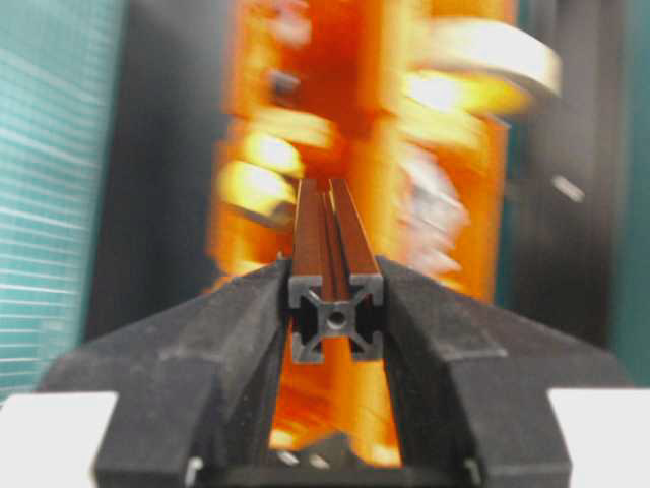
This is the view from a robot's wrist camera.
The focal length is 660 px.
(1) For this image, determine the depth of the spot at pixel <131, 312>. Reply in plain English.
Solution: From where the picture was taken, the spot at pixel <131, 312> is about 56.9 cm away.
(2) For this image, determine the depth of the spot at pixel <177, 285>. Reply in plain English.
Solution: From where the picture was taken, the spot at pixel <177, 285> is about 64.0 cm away.
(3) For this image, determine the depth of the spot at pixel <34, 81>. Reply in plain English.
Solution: From where the picture was taken, the spot at pixel <34, 81> is about 43.6 cm away.
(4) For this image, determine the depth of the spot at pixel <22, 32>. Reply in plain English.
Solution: From where the picture was taken, the spot at pixel <22, 32> is about 42.3 cm away.
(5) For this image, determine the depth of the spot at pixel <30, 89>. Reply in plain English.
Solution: From where the picture was taken, the spot at pixel <30, 89> is about 43.4 cm away.
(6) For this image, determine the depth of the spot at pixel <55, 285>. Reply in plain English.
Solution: From where the picture was taken, the spot at pixel <55, 285> is about 47.3 cm away.
